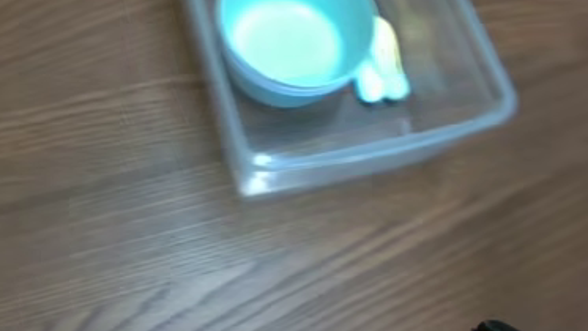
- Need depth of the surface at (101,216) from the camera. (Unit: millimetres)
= 360
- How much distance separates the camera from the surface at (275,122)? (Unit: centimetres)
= 41.7
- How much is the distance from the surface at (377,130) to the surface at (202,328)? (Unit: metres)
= 0.210
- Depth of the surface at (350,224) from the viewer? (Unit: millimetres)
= 399
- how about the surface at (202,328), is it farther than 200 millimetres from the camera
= yep
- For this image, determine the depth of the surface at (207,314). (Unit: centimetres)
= 35.3
